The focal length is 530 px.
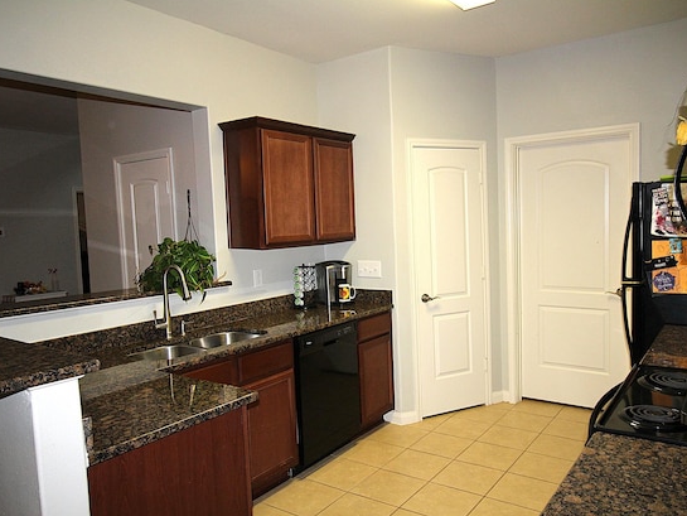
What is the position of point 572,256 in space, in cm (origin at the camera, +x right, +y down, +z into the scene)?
(181, -1, 414)

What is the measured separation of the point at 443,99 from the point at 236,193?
1777 mm

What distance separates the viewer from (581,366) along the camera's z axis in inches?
164

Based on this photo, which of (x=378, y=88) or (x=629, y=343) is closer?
(x=629, y=343)

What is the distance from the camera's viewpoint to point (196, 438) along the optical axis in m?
1.73

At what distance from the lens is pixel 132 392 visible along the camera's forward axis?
1.97 metres

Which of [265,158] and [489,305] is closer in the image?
[265,158]

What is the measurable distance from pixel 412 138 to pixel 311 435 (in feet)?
7.31

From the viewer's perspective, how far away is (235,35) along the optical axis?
3.53 m

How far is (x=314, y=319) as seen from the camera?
11.4 ft

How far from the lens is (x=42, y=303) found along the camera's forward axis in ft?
8.84

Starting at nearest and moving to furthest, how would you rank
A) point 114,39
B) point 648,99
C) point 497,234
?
point 114,39
point 648,99
point 497,234

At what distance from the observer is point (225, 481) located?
5.98ft

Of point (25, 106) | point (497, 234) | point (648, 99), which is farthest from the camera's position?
point (25, 106)

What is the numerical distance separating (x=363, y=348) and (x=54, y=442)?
8.41 ft

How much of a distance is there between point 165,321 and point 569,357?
10.2ft

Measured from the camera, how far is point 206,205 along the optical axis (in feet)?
11.5

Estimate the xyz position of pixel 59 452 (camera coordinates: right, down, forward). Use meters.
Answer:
(-0.70, 0.48, 1.32)

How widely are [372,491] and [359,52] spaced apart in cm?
302

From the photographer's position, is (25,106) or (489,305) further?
(25,106)

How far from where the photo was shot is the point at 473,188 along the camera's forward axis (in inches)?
166

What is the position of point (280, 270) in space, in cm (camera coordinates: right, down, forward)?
(-47, 9, 395)

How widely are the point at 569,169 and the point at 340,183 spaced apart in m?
1.79
